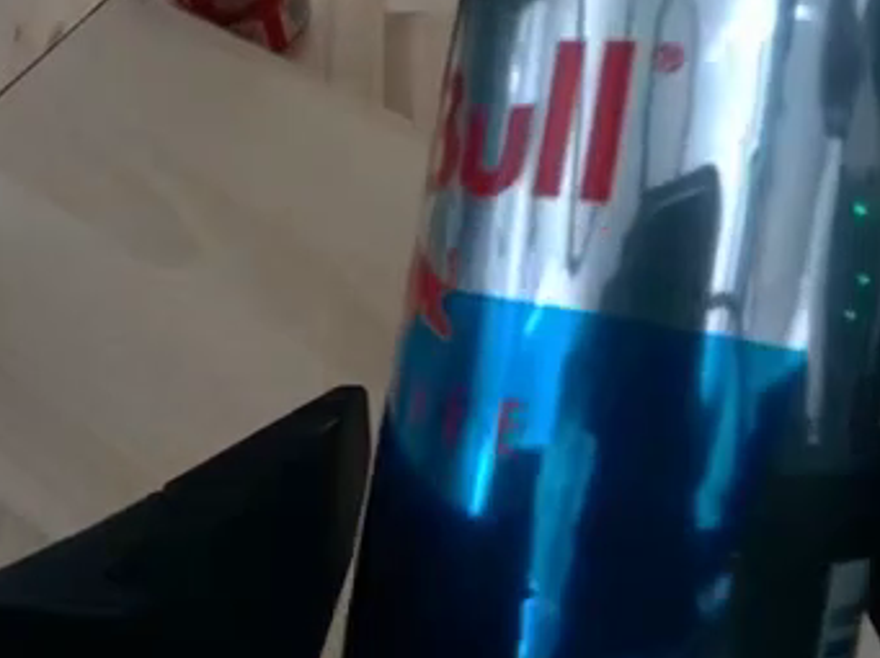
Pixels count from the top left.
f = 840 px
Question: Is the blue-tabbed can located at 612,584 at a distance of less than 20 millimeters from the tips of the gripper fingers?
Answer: No

